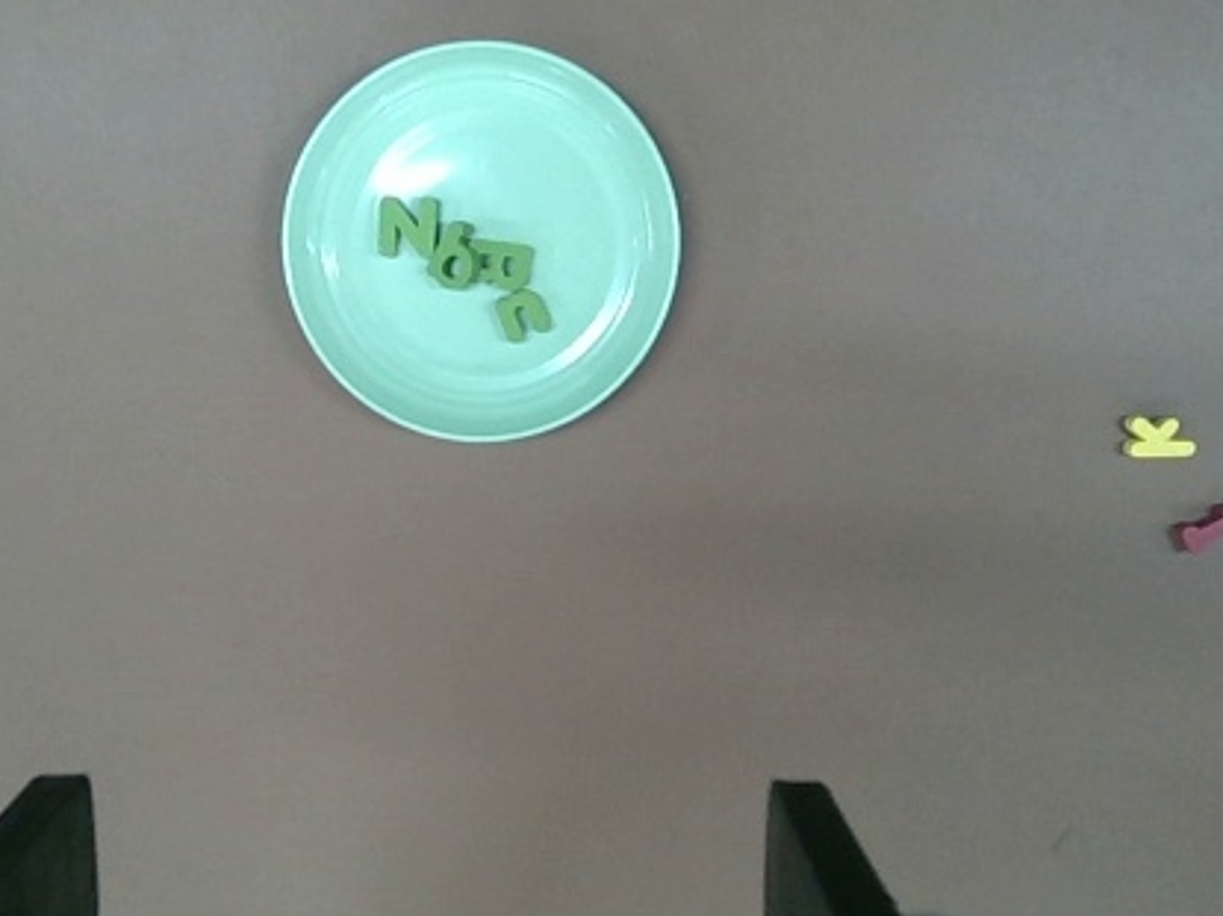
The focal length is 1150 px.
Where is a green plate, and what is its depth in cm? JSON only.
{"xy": [481, 151], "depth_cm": 58.4}
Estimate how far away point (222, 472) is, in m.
0.624
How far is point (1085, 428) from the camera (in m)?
0.604
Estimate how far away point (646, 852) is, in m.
0.656
